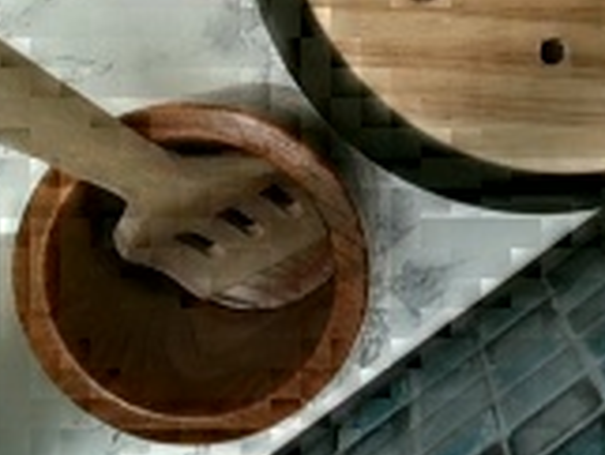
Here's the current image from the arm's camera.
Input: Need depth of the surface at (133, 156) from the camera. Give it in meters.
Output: About 0.290 metres
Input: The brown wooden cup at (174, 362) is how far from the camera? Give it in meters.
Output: About 0.356 metres
